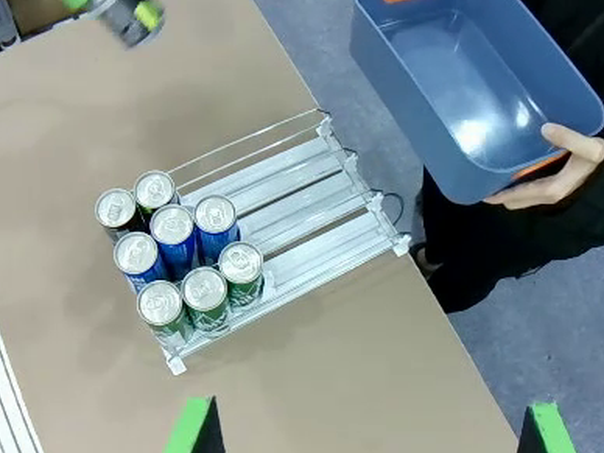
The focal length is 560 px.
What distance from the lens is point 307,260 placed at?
0.797m

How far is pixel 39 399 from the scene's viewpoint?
0.690 meters

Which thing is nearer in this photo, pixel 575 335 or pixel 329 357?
pixel 329 357

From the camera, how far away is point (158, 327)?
62.1cm

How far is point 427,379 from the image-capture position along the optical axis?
2.438 ft

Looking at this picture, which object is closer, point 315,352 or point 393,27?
point 393,27

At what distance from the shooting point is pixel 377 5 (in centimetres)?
66.0

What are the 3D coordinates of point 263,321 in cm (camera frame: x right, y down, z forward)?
(-5.3, 13.0, 76.1)

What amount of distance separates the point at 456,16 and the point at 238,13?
0.449 meters

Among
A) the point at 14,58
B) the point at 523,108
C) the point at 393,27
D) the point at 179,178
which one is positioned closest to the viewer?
the point at 523,108

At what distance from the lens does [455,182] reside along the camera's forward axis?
596mm

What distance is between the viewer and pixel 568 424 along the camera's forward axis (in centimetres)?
162.4

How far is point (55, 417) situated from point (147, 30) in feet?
1.680

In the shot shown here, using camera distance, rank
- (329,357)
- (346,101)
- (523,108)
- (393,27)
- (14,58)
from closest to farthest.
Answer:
(523,108), (393,27), (329,357), (14,58), (346,101)

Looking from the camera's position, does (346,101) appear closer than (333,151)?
No

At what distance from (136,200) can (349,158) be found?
0.341 m

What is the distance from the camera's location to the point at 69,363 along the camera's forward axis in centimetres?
71.5

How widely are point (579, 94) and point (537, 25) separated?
97 mm

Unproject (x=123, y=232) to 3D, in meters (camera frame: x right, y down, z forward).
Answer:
(-0.228, 0.006, 0.691)

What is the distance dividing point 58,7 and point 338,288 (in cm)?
182.2

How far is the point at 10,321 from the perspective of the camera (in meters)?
0.729

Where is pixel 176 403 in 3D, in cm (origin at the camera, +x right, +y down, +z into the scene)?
(-17.0, 23.2, 70.6)

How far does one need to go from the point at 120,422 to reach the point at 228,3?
2.452 feet
